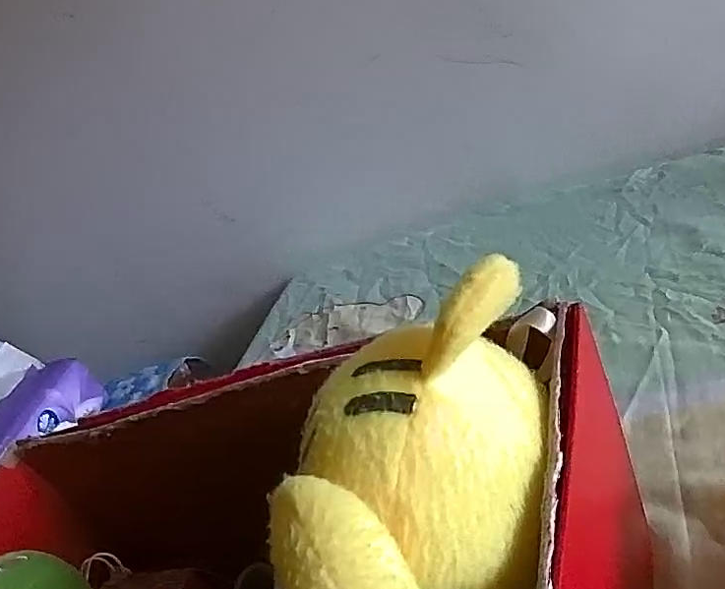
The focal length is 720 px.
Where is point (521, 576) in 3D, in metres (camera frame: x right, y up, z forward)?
(0.030, -0.053, 0.129)

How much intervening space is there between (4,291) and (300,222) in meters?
0.374

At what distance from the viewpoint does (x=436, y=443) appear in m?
0.135

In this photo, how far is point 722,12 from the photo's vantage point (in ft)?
1.553

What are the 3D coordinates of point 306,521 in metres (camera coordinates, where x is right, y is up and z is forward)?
(-0.010, -0.041, 0.128)

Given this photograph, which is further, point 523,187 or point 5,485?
point 523,187

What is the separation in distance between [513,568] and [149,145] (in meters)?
0.588

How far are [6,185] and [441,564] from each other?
2.304 feet

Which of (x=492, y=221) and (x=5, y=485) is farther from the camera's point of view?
(x=492, y=221)

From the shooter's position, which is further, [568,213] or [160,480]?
[568,213]

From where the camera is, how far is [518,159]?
0.580 m

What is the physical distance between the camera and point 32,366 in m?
0.663

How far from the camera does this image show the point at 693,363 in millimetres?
349

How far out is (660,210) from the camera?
484mm

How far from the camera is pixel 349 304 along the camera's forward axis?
1.901 feet

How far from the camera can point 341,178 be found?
62.1 centimetres

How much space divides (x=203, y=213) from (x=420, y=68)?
24.2 cm

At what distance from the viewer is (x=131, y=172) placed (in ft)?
2.159

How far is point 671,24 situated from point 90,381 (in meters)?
0.582

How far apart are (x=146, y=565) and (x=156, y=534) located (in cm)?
2.8

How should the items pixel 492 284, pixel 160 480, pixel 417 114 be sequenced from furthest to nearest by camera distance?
pixel 417 114, pixel 160 480, pixel 492 284

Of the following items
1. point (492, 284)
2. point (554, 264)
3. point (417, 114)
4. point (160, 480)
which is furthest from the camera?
point (417, 114)

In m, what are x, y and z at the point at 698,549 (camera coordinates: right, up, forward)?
(0.133, -0.095, 0.253)
